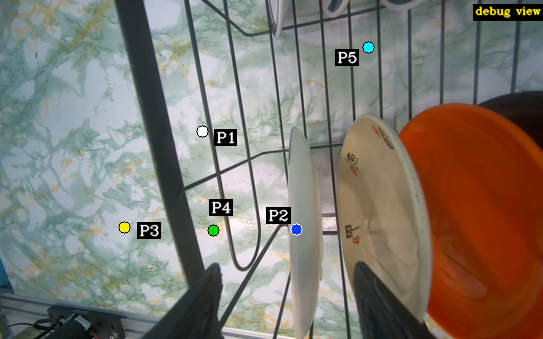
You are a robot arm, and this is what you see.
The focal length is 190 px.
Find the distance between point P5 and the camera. Approximately 20.1 centimetres.
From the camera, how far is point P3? Estimated at 32.0 centimetres.
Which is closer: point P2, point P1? Point P2, by the look of it.
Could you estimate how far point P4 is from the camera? 28.5 centimetres or so.
